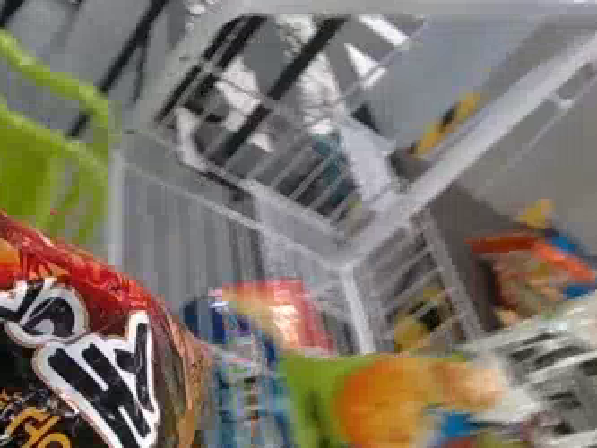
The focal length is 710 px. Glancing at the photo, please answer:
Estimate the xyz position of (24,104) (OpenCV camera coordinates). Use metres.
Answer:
(-0.849, -0.373, 2.144)

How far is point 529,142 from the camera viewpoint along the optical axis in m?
2.06

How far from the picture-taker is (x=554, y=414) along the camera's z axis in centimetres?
41.0

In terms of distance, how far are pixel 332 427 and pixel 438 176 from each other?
27.9cm

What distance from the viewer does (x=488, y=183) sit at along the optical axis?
2124 mm

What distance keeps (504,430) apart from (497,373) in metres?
0.04

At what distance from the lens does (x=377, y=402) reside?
44.4cm

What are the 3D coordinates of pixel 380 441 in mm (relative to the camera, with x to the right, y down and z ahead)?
(50, 133, 428)

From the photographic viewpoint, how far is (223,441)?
1.746ft

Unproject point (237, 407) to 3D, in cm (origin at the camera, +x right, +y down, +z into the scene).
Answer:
(-4.8, 14.5, 54.4)

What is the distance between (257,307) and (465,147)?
0.724ft

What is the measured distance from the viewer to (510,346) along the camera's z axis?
0.45 m

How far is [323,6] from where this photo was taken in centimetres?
52.0

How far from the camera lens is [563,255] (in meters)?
1.55

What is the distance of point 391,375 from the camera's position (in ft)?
1.49
